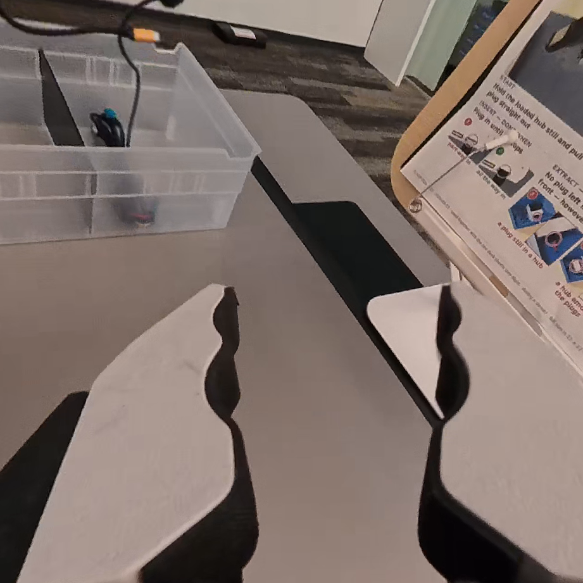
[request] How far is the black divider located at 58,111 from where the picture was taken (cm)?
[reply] 53.1 cm
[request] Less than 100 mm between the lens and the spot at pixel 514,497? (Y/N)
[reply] Y
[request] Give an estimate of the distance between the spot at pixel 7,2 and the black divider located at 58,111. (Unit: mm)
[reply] 2451 mm
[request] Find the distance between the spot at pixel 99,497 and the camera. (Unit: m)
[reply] 0.074 m
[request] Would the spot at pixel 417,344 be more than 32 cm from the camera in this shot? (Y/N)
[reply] Y
